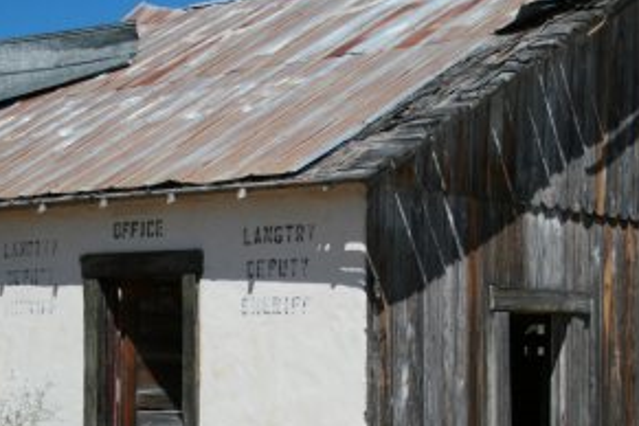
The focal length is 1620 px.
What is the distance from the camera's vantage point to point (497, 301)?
32.1 feet

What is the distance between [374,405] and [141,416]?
94.1 inches

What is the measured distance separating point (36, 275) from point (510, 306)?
3308 millimetres

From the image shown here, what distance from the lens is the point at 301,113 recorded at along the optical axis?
10239 mm

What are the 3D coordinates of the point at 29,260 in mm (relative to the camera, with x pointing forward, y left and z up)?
(11094, 1985, -324)

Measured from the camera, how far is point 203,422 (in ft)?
31.9

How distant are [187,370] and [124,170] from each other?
4.66 ft

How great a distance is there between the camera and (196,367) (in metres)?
9.80

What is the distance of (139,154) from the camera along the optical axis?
1069cm

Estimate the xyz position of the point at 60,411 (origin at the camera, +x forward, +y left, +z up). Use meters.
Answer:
(10.74, 1.73, -1.33)

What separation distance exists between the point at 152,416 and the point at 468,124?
2.93 meters

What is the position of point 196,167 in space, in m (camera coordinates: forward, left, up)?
(9.77, 0.74, 0.27)

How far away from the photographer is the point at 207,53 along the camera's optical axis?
13.3 meters

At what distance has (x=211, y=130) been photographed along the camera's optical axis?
35.0 ft

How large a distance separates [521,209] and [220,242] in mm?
1881

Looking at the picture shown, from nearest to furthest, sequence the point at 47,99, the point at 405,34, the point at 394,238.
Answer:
the point at 394,238, the point at 405,34, the point at 47,99

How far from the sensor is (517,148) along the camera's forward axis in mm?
9996

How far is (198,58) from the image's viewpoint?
13306mm

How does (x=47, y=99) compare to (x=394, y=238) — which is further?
(x=47, y=99)

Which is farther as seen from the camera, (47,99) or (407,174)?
(47,99)

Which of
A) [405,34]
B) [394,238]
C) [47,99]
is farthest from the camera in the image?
[47,99]

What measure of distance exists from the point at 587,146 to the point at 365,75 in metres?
1.53
